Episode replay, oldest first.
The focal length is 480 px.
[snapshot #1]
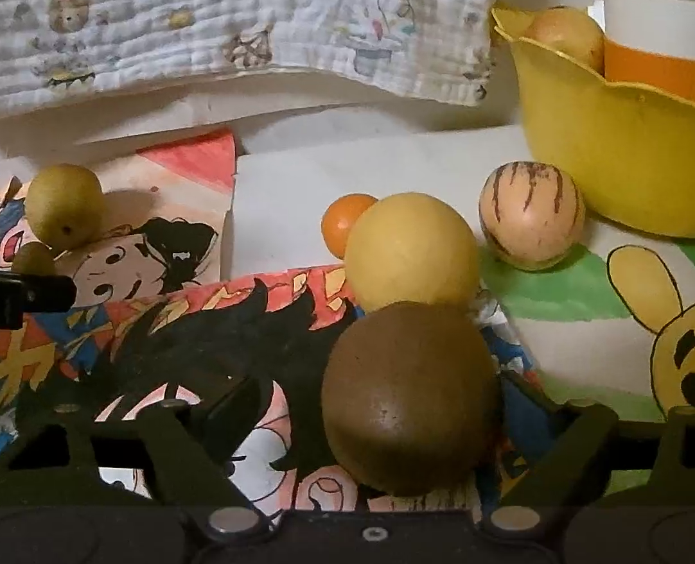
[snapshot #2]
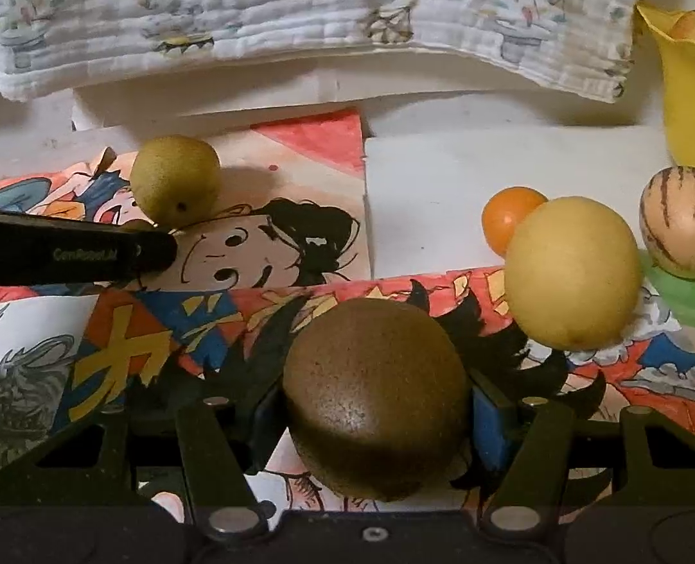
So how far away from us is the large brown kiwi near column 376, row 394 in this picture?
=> Close to 110 mm.
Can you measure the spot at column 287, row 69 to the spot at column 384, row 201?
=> About 112 mm.
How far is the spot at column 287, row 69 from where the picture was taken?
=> Around 290 mm.
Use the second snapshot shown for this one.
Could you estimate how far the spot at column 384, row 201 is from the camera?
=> Maybe 273 mm.
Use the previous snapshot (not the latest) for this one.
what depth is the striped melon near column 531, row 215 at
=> The depth is 203 mm.
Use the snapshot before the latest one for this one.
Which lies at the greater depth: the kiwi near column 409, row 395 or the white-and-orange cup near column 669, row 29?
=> The white-and-orange cup is the farther one.
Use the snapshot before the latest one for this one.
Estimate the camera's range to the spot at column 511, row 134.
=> Roughly 339 mm.
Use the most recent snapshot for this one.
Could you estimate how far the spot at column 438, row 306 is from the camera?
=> It's 199 mm away.
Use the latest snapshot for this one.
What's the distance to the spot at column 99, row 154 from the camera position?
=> Its depth is about 347 mm.
